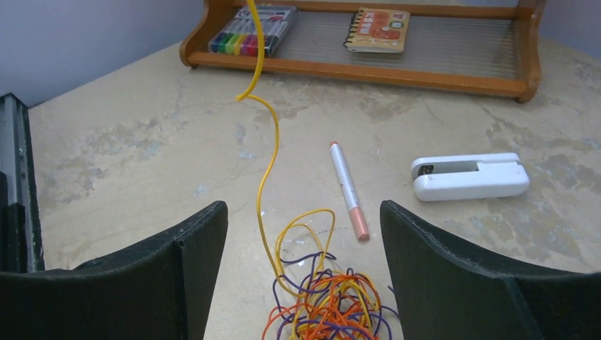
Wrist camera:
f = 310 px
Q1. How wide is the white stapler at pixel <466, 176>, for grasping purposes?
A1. about 4.3 centimeters

